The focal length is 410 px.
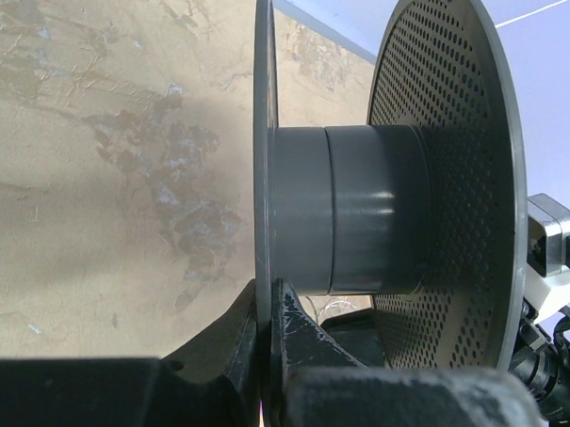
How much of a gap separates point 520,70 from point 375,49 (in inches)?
10.27

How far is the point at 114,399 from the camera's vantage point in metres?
0.031

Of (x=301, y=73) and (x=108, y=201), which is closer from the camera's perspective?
(x=108, y=201)

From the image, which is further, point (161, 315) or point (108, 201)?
point (161, 315)

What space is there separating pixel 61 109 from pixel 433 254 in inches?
10.58

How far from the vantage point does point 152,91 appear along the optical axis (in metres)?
0.350

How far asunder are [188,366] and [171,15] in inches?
15.12

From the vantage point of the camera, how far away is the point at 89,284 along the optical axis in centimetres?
28.7

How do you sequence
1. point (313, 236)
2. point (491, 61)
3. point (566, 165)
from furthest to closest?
point (566, 165), point (313, 236), point (491, 61)

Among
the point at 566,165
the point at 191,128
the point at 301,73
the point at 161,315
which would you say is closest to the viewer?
the point at 161,315

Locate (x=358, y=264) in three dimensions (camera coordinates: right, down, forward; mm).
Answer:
(30, 21, 162)

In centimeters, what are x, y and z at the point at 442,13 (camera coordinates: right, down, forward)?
(5.8, -7.4, 14.7)

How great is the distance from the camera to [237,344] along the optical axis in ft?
0.277

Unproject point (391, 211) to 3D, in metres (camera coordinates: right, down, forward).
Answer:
(0.042, -0.001, 0.159)

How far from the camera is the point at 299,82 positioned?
531 millimetres

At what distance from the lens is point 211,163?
392 millimetres

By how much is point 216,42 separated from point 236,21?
1.99 inches

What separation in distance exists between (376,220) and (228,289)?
256 mm

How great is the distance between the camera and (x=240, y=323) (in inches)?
3.84

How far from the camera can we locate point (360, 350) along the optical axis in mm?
254

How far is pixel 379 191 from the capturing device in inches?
6.25

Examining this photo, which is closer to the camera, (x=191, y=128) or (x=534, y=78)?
(x=191, y=128)

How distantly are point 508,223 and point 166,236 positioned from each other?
28.1cm
